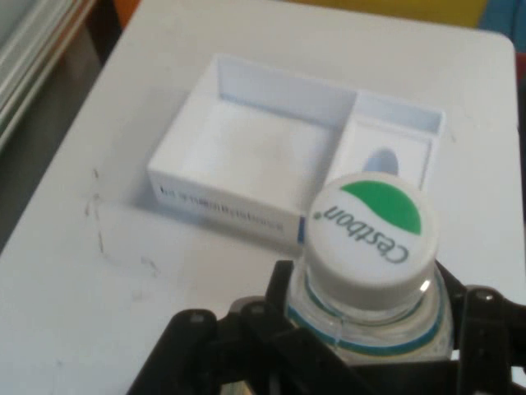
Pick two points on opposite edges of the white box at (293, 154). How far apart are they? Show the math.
Physical size ≈ 22.5 cm
Endpoints: (270, 241), (314, 78)
Size in the image = √((314 - 270)² + (241 - 78)²) = 169 px
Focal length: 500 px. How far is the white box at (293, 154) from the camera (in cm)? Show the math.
Depth = focal length · physical size / size in the image = 500 · 22.5 / 169 = 66.6 cm
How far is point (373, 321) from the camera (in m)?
0.13
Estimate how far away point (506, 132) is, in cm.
68.0
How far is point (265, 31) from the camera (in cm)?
76.6
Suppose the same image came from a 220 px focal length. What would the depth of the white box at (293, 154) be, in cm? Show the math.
Depth = focal length · physical size / size in the image = 220 · 22.5 / 169 = 29.3 cm
